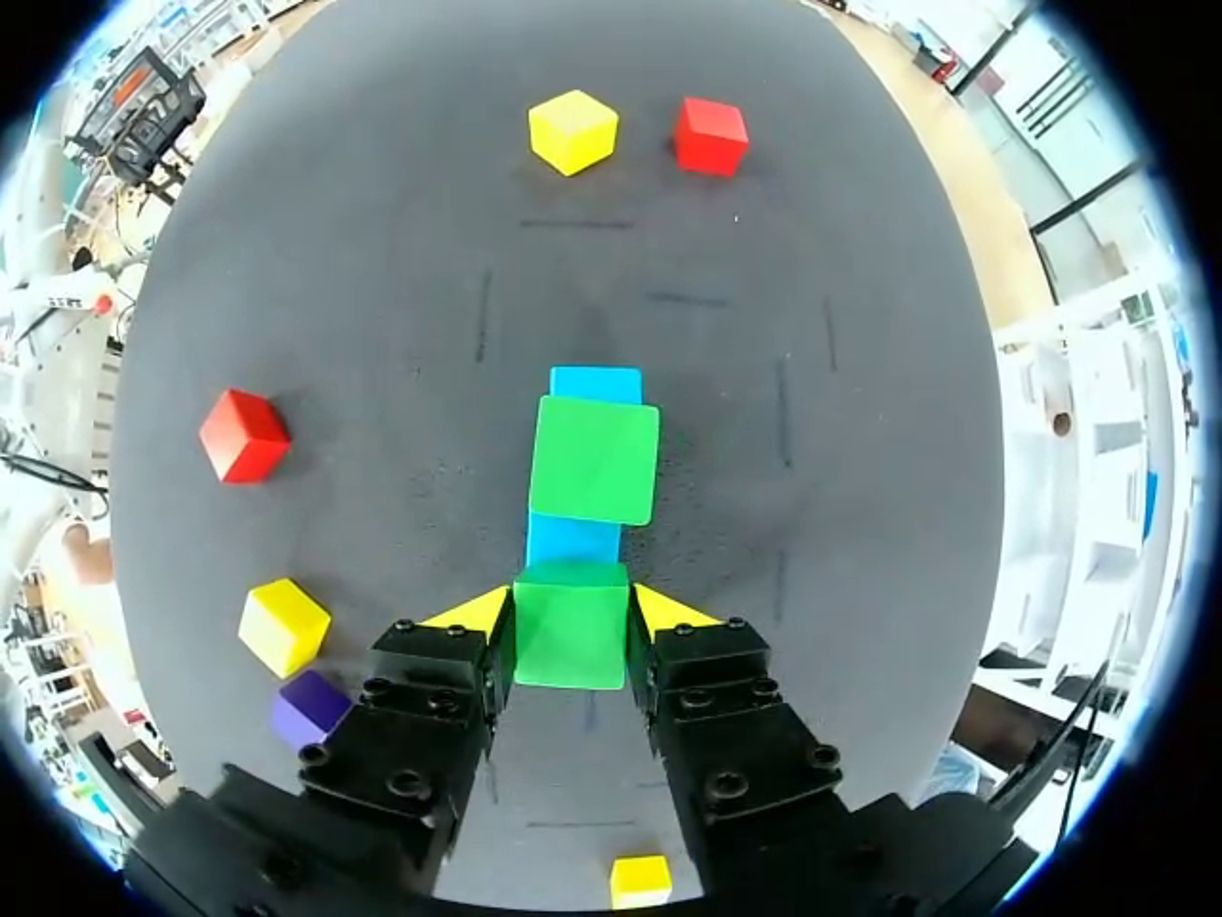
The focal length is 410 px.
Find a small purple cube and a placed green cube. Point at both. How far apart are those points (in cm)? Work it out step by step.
Small purple cube: at (312, 705), depth ≈ 12.1 cm
Placed green cube: at (596, 447), depth ≈ 9.8 cm
Gap across the image ≈ 17.0 cm
Depth gap = 12.1 − 9.8 = 2.3 cm
Straight-line distance = √(gap across the image² + depth gap²) = √(17.0² + 2.3²) = 17.2 cm
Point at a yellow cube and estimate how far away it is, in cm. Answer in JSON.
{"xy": [575, 125], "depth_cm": 13.7}
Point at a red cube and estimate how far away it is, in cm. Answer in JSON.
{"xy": [243, 434], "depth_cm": 12.1}
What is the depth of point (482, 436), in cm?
15.4
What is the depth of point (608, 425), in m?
0.098
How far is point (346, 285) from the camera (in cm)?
15.8
